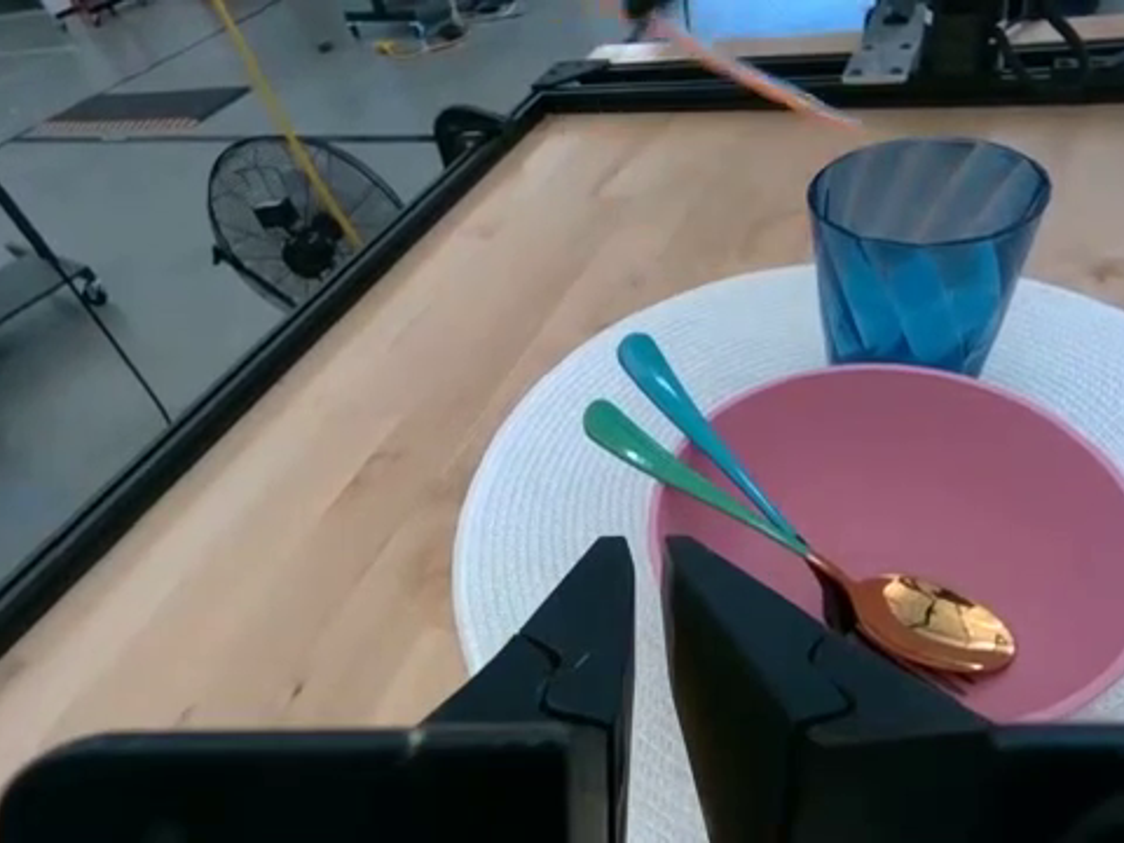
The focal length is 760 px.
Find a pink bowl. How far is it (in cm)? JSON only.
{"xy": [940, 483], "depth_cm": 28.5}
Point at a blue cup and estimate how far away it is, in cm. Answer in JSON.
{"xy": [928, 202], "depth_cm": 33.0}
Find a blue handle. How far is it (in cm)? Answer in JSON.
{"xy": [642, 359], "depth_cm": 28.2}
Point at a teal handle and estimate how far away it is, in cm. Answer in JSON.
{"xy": [617, 434], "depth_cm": 26.6}
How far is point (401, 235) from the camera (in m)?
0.596
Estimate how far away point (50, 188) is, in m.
3.810
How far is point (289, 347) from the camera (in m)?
0.515
